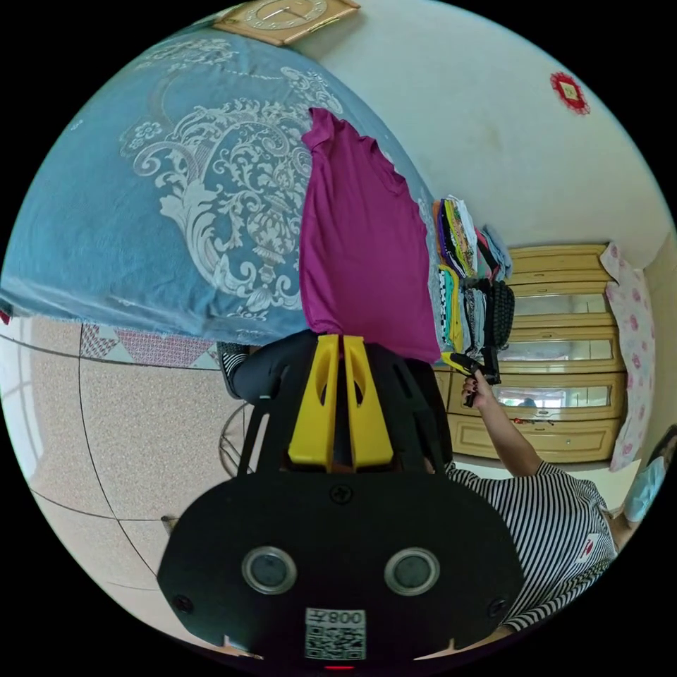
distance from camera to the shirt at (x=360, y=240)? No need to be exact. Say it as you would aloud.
Six hundred sixty-three millimetres.
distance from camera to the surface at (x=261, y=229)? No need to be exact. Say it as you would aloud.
Three hundred seventy-five millimetres.
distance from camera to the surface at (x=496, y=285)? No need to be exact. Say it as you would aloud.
One thousand six hundred forty-two millimetres.
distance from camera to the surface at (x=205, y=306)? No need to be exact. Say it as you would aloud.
Three hundred thirty-five millimetres.
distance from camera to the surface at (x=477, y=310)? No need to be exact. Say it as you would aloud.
One thousand seven hundred ninety-seven millimetres.
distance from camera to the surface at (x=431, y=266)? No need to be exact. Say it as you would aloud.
One thousand three hundred thirty millimetres.
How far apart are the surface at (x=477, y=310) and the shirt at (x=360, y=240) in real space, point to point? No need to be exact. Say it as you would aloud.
One thousand seven hundred eighty-two millimetres.
